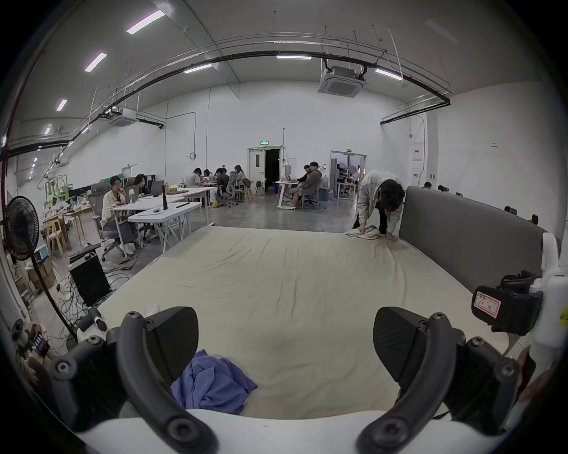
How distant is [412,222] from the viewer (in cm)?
121.1

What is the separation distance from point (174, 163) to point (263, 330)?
29.388ft

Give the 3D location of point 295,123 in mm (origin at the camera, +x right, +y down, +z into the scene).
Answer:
(464, -4372, 6175)

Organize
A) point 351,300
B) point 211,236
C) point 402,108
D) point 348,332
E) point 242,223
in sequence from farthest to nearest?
point 402,108
point 242,223
point 211,236
point 351,300
point 348,332

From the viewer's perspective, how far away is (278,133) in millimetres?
6353

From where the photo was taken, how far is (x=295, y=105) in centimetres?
590.9

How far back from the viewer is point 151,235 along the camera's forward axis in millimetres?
2378

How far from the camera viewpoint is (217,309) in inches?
23.45

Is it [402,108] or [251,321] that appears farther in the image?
[402,108]

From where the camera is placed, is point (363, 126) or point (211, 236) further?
point (363, 126)

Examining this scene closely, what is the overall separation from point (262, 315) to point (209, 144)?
7.94m

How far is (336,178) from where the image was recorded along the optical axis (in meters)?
6.88

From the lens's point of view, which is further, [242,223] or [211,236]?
[242,223]

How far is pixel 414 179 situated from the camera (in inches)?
239.34

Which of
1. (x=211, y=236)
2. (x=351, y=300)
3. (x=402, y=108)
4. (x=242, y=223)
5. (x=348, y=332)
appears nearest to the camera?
(x=348, y=332)

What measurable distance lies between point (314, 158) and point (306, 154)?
40.0 centimetres

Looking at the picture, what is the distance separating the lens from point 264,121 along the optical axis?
20.286 feet

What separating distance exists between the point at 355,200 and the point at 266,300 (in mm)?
7137

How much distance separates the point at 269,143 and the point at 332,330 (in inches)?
283.03

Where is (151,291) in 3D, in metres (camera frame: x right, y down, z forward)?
(-0.642, 0.313, 0.614)

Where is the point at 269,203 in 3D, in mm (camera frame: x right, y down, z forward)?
(-493, -770, 5403)

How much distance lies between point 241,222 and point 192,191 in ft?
4.59

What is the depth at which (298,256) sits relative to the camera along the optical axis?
3.434 feet
